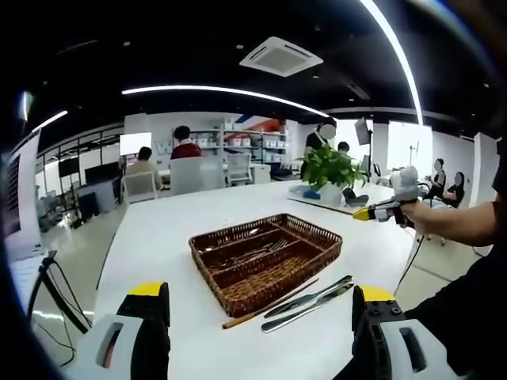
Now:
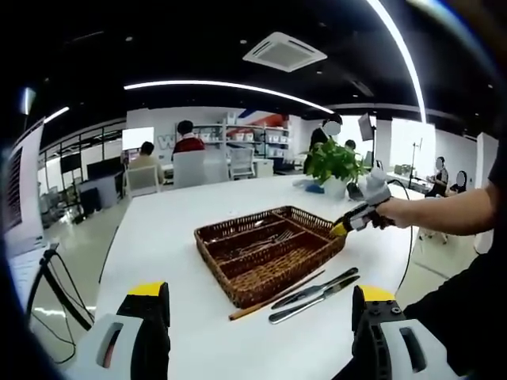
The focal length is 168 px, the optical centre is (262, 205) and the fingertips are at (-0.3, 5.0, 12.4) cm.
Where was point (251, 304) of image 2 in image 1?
[244, 313]
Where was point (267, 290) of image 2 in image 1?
[259, 300]
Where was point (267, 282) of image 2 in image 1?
[259, 292]
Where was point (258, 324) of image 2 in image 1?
[251, 332]
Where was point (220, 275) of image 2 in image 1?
[213, 285]
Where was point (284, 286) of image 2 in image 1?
[277, 296]
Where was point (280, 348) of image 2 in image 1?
[272, 356]
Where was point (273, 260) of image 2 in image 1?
[267, 269]
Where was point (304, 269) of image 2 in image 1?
[297, 279]
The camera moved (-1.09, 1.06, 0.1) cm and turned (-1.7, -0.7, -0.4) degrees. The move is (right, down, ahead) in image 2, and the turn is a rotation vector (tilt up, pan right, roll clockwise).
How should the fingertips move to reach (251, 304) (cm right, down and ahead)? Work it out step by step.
Same point in image 1: (244, 313)
Lens distortion: too large to triangulate
Depth by eye ≈ 25.4 cm
Right of the camera ≈ -1.9 cm
Down from the camera ≈ 17.2 cm
Offset = (right, down, depth) − fingertips = (-1.9, 17.2, 25.4) − (-0.3, 5.0, 12.4) = (-1.6, 12.2, 13.0) cm
Is that point where the fingertips would close? no
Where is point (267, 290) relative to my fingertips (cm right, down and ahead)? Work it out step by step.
Same point in image 1: (259, 300)
Lens distortion: too large to triangulate
Depth by eye ≈ 26.5 cm
Right of the camera ≈ 0.8 cm
Down from the camera ≈ 14.8 cm
Offset = (right, down, depth) − fingertips = (0.8, 14.8, 26.5) − (-0.3, 5.0, 12.4) = (1.1, 9.8, 14.1) cm
Is that point where the fingertips would close? no
